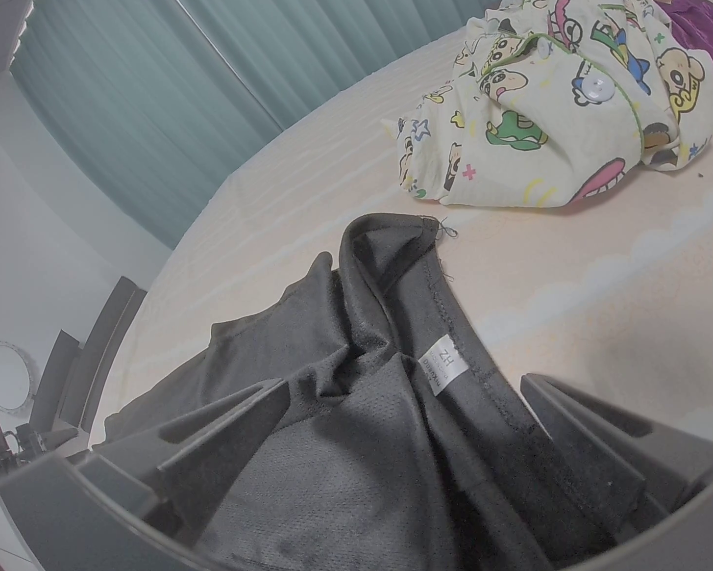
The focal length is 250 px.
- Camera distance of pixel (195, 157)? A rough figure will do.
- Depth: 1513 mm.
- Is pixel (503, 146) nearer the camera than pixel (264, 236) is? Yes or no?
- yes
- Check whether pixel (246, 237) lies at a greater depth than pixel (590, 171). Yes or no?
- yes
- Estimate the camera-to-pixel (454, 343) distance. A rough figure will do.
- I'd say 109 mm.
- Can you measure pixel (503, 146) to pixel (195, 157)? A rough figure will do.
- Estimated: 2020 mm.
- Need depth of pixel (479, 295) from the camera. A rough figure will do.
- Its depth is about 116 mm.
